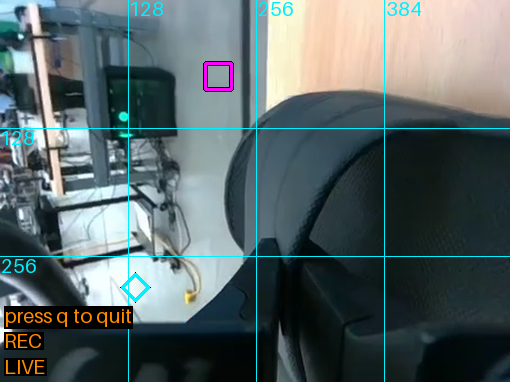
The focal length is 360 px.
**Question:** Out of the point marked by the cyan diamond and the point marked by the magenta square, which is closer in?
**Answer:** point marked by the magenta square

